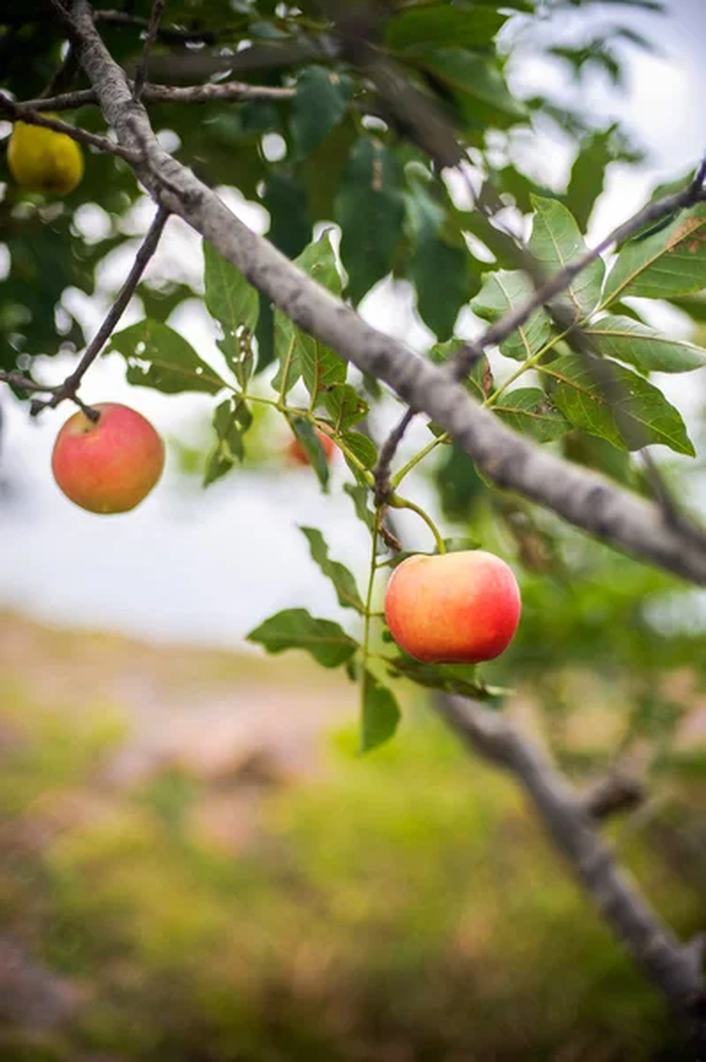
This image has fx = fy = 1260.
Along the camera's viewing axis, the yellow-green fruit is 78.7 centimetres out.
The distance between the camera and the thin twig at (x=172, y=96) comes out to 62.1 centimetres.
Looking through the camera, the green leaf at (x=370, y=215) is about 76.3 centimetres away.
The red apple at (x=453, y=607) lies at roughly 59.6 centimetres from the camera.
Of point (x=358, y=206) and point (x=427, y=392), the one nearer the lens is point (x=427, y=392).
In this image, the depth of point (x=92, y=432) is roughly 68.1 centimetres.
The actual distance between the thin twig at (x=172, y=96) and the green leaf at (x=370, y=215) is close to 17.5 centimetres.
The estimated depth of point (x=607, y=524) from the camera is 42.2 centimetres.
